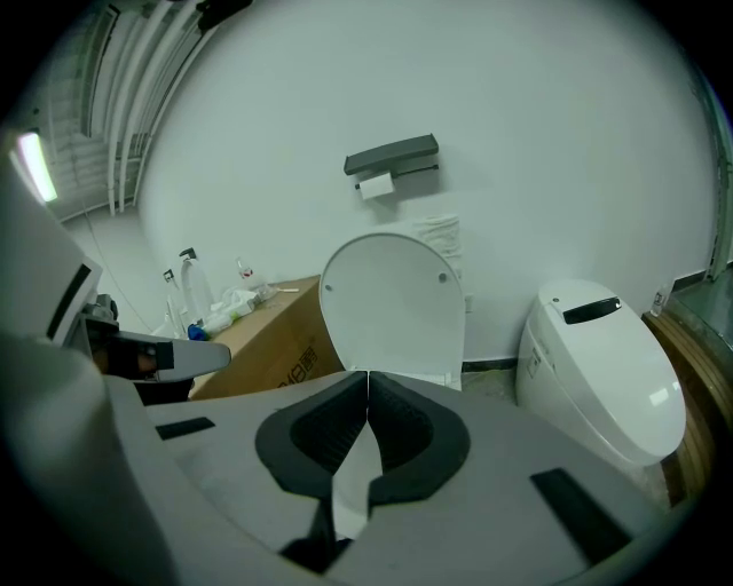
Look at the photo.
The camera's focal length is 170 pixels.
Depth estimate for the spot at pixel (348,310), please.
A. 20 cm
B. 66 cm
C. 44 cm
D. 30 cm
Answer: C
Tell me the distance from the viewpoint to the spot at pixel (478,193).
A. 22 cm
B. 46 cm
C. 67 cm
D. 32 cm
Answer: B
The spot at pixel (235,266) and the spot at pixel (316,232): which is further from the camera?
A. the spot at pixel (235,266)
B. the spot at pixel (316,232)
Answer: A
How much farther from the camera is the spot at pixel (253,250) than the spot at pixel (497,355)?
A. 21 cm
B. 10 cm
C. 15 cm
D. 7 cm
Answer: C
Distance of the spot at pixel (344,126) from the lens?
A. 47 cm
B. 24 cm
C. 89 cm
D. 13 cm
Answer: A
